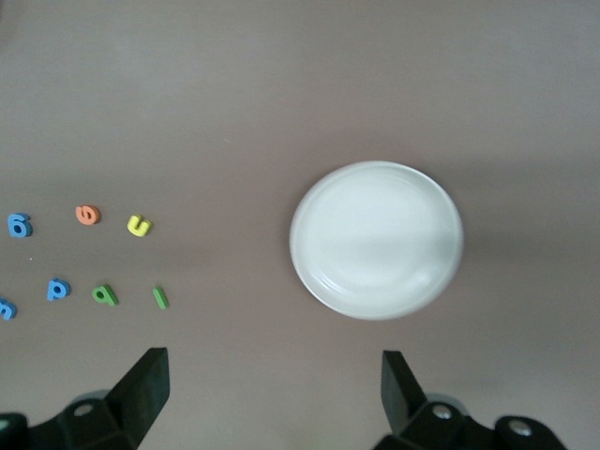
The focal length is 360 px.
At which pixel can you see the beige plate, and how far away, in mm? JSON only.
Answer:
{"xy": [375, 239], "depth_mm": 447}

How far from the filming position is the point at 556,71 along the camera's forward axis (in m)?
0.378

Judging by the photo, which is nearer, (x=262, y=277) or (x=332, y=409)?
(x=262, y=277)

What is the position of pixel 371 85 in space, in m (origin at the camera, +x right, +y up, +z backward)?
(0.076, 0.154, -0.395)

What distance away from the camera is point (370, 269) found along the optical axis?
461 mm

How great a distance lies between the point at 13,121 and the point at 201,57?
0.248 metres

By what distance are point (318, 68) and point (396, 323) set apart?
1.100ft

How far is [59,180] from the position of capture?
0.456 m

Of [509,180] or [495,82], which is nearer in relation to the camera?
[495,82]

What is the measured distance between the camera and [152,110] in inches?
16.54

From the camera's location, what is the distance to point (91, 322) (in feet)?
1.720

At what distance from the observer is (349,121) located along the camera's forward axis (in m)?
0.409

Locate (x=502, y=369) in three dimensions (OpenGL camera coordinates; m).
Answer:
(0.277, -0.198, -0.497)

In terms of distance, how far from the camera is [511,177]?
1.363 feet

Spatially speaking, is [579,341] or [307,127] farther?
[579,341]

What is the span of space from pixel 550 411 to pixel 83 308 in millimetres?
683

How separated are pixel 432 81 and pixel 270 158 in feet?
0.651

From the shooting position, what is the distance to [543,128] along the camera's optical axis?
39.6 cm
